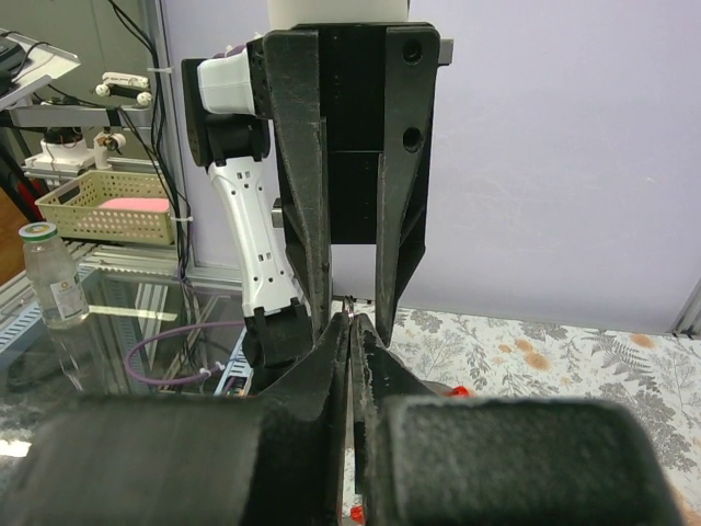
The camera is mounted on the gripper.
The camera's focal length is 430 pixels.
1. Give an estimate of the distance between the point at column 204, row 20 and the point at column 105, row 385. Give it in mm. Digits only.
564
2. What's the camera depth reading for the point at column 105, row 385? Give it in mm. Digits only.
603
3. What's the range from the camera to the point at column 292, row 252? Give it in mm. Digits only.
214
